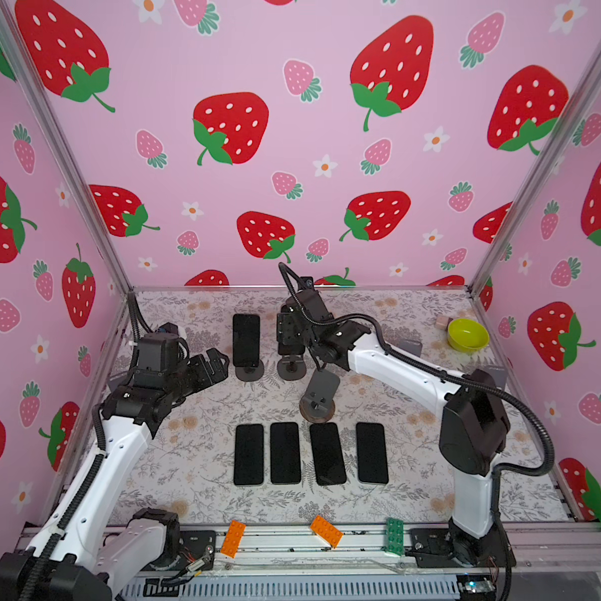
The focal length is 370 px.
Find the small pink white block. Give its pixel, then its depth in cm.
(441, 321), 112.2 cm
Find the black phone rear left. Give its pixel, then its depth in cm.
(247, 328), 95.5 cm
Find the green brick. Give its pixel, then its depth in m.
(396, 528), 0.768 m
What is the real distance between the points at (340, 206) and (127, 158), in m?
0.579
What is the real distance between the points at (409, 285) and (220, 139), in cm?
77.0
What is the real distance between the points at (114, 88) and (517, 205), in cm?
106.2
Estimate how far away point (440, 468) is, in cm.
86.4
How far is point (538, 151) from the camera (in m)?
0.924
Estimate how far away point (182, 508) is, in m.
0.810
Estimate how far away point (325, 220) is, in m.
1.081
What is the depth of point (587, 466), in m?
0.820
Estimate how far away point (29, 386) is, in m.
0.795
